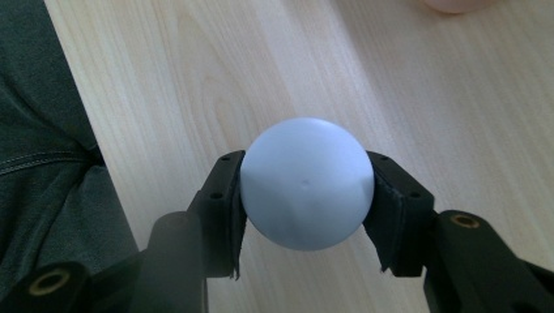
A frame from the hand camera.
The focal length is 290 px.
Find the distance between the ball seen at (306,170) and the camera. In camera coordinates, the ball seen at (306,170) has a depth of 8.1 centimetres.
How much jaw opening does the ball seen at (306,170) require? For the ball seen at (306,170), the width is 4.0 centimetres.
